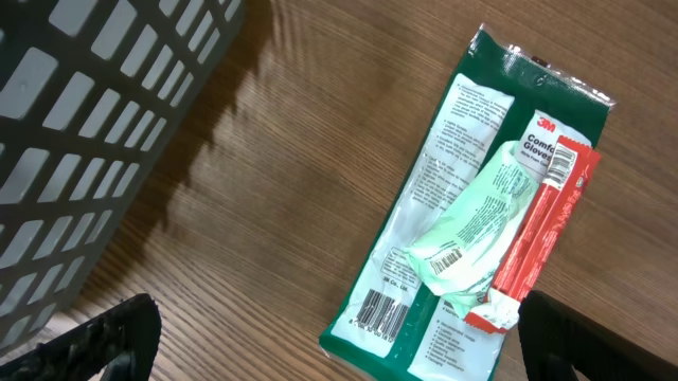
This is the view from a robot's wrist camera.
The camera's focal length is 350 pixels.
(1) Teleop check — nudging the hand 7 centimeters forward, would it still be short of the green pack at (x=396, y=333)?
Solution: Yes.
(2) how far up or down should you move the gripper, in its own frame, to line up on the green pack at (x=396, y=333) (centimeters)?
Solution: 14.7 down
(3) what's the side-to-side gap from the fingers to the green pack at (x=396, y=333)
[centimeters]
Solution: 4.5 to the right
